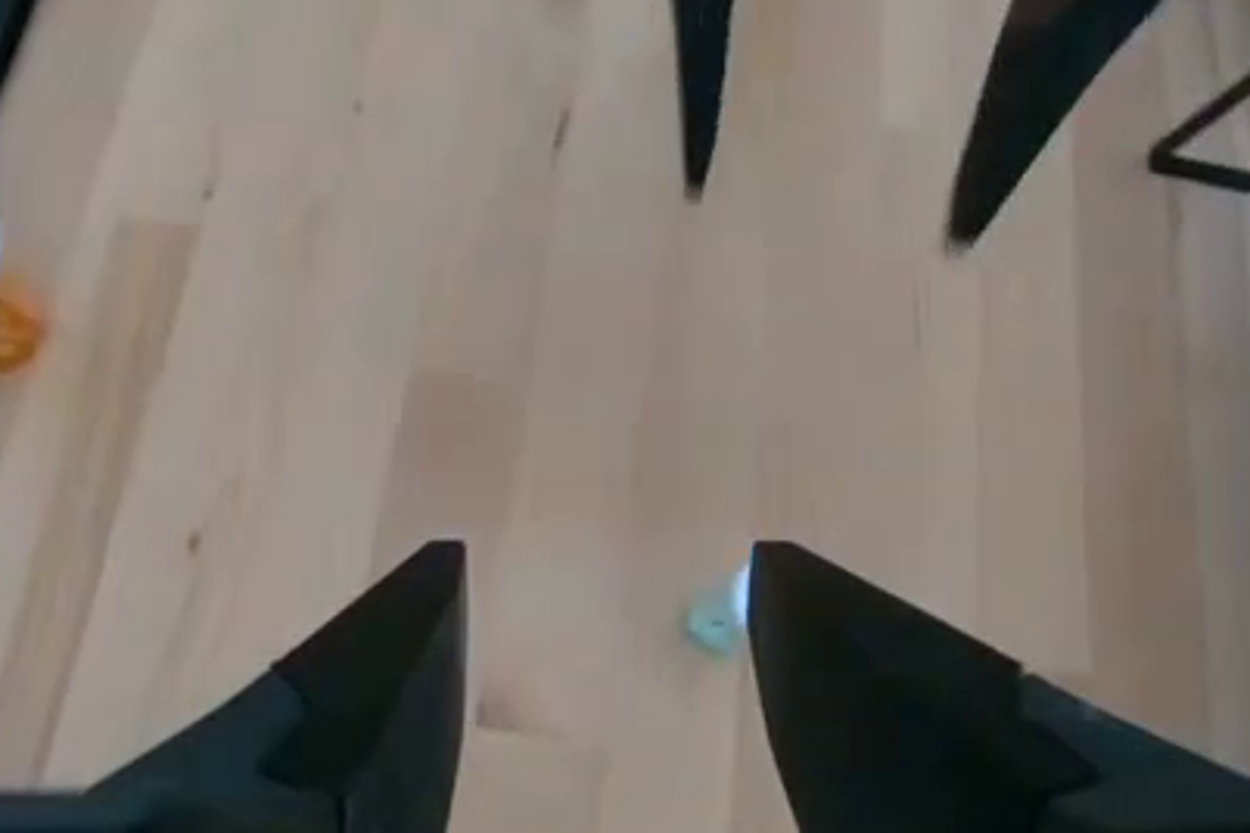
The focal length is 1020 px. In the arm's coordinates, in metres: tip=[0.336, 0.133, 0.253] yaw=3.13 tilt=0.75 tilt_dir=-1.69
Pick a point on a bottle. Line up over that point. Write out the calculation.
Bottle: pixel (713, 616)
Going straight down, the gripper lands at: (448, 765)
Error right in the image ≈ 0.098 m
Error up in the image ≈ 0.054 m
Image right, in the arm's axes = (cos(yaw), sin(yaw)) = (cos(3.13), sin(3.13)) = (-1.000, 0.012)
Image up, in the arm's axes = (-sin(yaw), cos(yaw)) = (-0.012, -1.000)
Move = error right · image right + error up · image up = 0.098 · (-1.000, 0.012) + 0.054 · (-0.012, -1.000) = (-0.099, -0.053) m
Goal = tip + move = (0.336, 0.133) + (-0.099, -0.053) = (0.237, 0.080) m
Distance to move = √((-0.099)² + (-0.053)²) = 0.112 m
Lined up before moving (within 0.02 m)? 0.112 ≥ 0.02, so no
